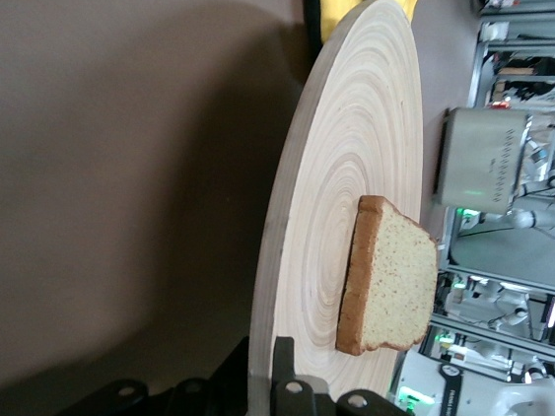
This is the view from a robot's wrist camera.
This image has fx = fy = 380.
Is distance camera to the bread at pixel [386, 279] smaller than 25 inches? Yes or no? Yes.
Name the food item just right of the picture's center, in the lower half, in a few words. A slice of bread
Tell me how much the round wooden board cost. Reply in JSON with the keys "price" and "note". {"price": null, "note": "The photo doesn't show what the board cost, so I can't tell."}
What's the distance between the surface at [397, 242] and the surface at [126, 361]? Around 8.3 inches, point to point.
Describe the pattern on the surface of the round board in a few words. Concentric wood-grain rings
Quick check: how far is the surface at [118, 151] from the bread at pixel [386, 279]? I get 8.6 inches.
what depth is the surface at [368, 195] at Close to 11.0 inches.
